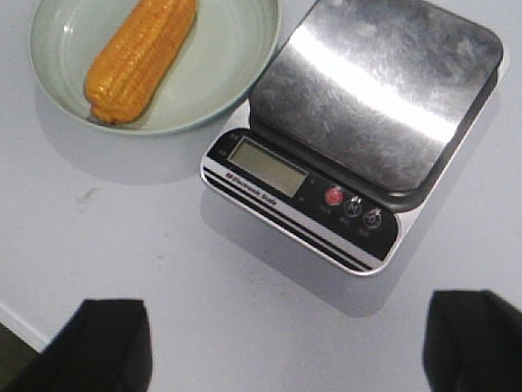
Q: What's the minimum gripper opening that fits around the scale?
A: 139 millimeters
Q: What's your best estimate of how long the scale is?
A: 197 millimeters
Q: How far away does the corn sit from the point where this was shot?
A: 390 millimeters
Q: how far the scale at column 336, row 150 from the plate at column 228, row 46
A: 141 millimeters
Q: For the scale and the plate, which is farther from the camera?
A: the plate
